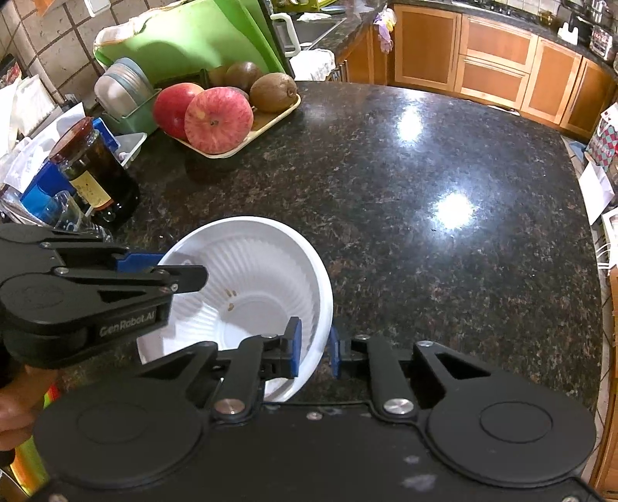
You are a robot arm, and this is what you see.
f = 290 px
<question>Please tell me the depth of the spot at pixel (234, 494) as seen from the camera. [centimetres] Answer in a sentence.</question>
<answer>The spot at pixel (234, 494) appears at a camera distance of 3.2cm.</answer>
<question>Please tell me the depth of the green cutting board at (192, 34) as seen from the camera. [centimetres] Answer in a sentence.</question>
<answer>The green cutting board at (192, 34) appears at a camera distance of 33.1cm.</answer>
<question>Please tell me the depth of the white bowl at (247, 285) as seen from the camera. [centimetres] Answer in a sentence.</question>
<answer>The white bowl at (247, 285) appears at a camera distance of 19.1cm.</answer>
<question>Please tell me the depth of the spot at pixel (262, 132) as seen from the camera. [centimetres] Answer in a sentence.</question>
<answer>The spot at pixel (262, 132) appears at a camera distance of 32.8cm.</answer>
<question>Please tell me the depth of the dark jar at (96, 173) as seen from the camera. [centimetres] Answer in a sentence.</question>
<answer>The dark jar at (96, 173) appears at a camera distance of 23.4cm.</answer>
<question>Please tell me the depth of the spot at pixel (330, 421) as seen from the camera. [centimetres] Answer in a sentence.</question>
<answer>The spot at pixel (330, 421) appears at a camera distance of 5.2cm.</answer>
